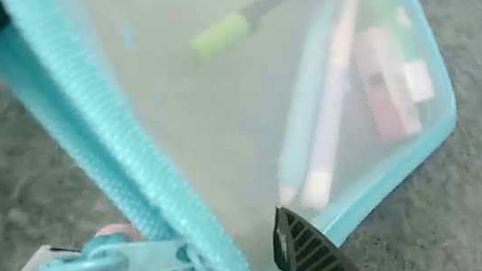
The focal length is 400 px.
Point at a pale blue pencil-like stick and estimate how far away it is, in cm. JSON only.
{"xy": [302, 110], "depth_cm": 20.4}
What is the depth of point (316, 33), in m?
0.21
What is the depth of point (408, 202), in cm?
23.1
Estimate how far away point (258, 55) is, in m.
0.20
